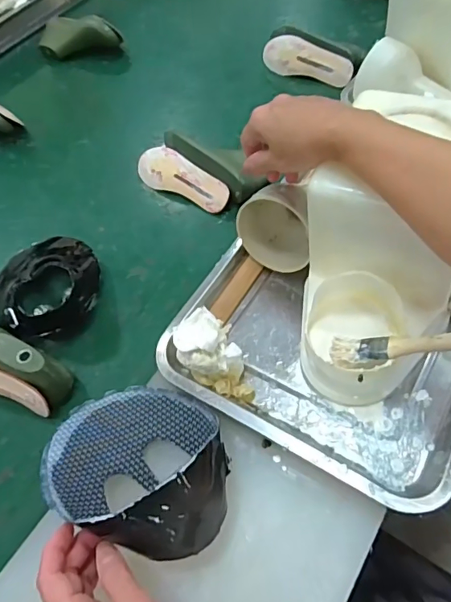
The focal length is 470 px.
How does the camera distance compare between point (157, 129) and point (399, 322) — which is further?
point (157, 129)

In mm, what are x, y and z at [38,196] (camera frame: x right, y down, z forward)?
(-292, -164, 739)

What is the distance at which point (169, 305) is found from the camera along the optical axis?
0.59m

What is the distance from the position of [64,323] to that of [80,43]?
646 mm

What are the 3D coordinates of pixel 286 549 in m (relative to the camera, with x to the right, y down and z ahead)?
(0.049, 0.199, 0.387)

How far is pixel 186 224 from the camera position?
0.65 meters

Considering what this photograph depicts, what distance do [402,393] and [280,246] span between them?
20.8cm

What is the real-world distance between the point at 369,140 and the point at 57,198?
0.54 m

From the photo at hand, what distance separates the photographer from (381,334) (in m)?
0.41

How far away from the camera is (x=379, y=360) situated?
15.06 inches

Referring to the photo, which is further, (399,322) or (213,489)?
(399,322)

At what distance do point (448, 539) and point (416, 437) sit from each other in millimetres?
798

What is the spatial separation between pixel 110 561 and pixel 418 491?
9.43 inches

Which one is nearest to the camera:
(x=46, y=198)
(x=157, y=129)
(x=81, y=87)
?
(x=46, y=198)

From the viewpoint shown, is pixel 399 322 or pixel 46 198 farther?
pixel 46 198

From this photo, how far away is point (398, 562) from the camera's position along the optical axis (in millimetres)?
498

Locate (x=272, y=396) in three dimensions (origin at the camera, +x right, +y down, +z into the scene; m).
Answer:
(0.045, 0.090, 0.450)

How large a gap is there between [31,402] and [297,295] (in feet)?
1.00

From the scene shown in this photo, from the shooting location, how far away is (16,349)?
1.642 ft

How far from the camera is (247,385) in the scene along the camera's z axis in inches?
17.95

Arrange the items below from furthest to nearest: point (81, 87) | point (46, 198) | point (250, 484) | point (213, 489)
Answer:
1. point (81, 87)
2. point (46, 198)
3. point (250, 484)
4. point (213, 489)

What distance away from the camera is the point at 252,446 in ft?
1.40

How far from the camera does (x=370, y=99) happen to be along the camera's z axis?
1.401ft
